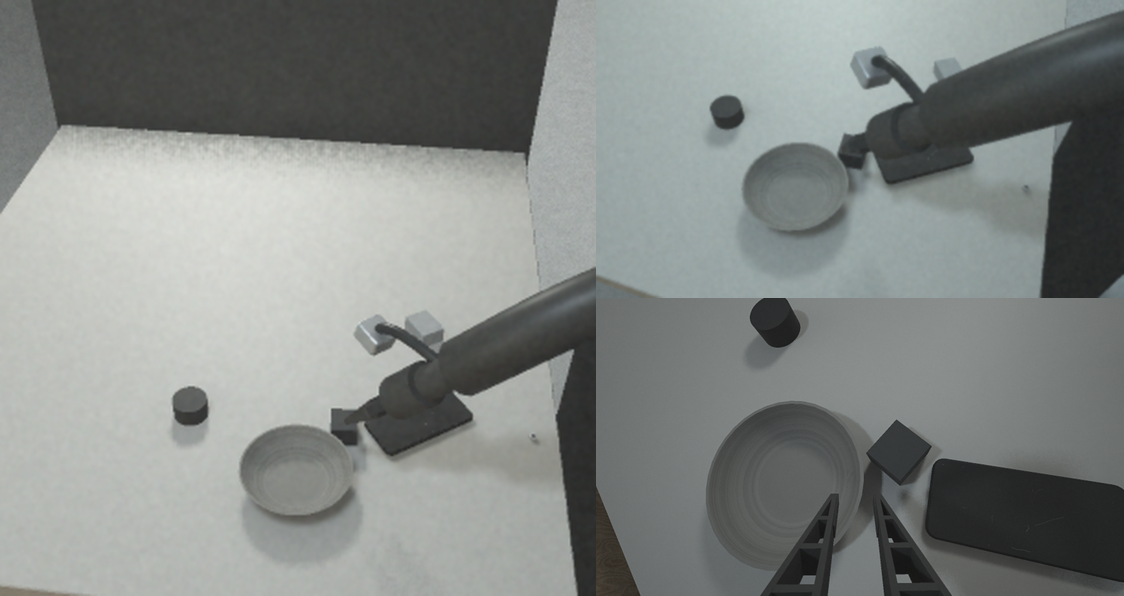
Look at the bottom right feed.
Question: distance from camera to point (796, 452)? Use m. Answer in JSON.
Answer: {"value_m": 0.230}

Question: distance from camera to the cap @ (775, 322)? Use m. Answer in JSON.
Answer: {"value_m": 0.249}

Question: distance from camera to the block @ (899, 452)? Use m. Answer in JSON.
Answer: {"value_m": 0.182}

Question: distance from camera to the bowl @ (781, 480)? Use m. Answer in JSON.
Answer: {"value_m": 0.225}

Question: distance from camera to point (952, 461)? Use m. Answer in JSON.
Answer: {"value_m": 0.197}

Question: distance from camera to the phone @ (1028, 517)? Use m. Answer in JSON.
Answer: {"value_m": 0.176}

